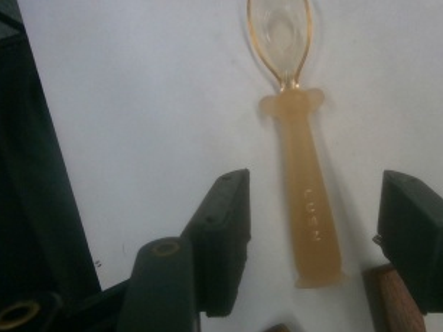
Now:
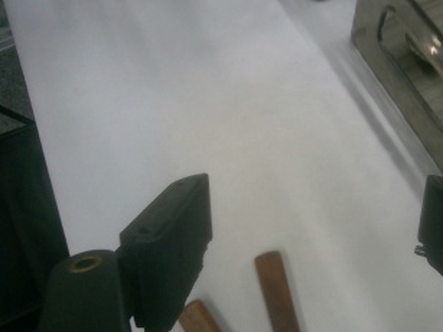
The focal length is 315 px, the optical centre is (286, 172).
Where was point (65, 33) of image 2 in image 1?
out of view
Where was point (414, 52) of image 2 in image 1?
out of view
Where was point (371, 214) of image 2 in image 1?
out of view
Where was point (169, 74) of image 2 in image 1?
out of view
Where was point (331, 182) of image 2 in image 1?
out of view
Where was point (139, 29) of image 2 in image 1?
out of view
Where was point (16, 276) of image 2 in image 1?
[14, 243]
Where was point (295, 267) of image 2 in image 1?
hidden
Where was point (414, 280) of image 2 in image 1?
out of view
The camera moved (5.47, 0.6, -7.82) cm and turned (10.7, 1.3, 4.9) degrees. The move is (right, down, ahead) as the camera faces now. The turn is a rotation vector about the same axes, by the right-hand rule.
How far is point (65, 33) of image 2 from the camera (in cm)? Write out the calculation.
In image 1: out of view, so can't triangulate
Estimated depth: about 26.2 cm
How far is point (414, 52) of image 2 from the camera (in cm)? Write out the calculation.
In image 1: out of view, so can't triangulate
Estimated depth: about 23.6 cm
